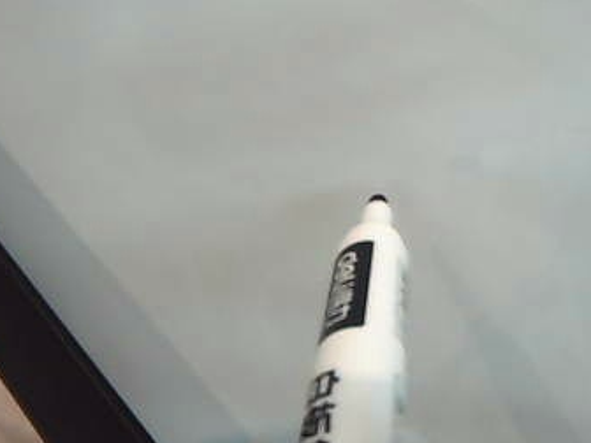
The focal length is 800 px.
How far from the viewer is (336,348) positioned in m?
0.128

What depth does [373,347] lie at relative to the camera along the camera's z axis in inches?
4.99

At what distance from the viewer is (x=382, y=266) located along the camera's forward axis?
14.6 centimetres

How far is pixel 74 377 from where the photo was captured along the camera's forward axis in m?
0.417

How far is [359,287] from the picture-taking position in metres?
0.140
